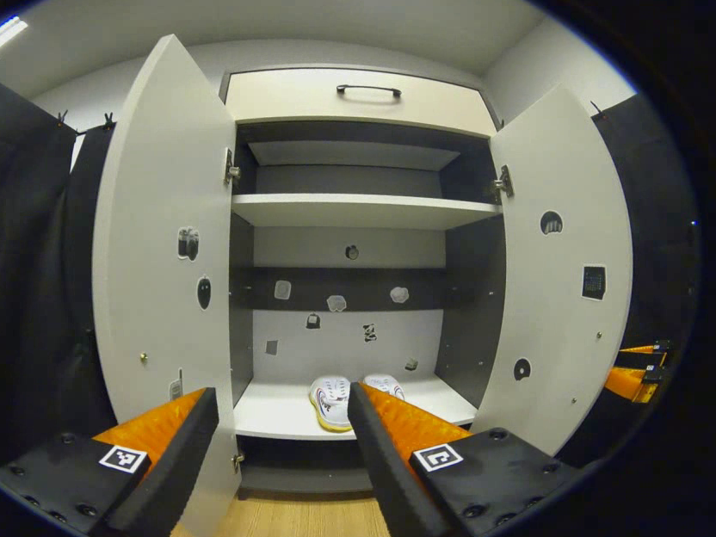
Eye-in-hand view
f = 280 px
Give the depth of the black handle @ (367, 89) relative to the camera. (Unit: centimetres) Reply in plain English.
Approximately 41.2 cm.
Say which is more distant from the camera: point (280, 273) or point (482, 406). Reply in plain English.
Point (280, 273) lies farther out.
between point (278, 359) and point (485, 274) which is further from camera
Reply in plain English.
Point (278, 359) lies farther out.
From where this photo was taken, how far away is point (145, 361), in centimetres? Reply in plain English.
The camera is 15.5 cm from point (145, 361).
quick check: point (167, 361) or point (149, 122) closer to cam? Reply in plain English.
Pretty sure it's point (149, 122).
